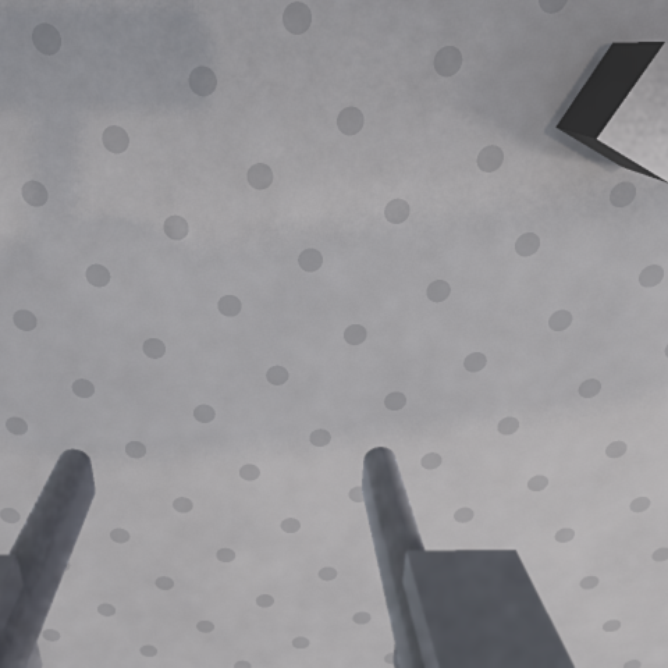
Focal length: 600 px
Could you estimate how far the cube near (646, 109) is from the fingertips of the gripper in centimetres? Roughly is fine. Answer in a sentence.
The cube near (646, 109) sits 18 cm from the gripper's fingertips.

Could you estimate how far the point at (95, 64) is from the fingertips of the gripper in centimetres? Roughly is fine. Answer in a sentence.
The point at (95, 64) sits 17 cm from the gripper's fingertips.

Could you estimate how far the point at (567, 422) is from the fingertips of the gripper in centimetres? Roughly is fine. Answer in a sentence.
The point at (567, 422) sits 22 cm from the gripper's fingertips.

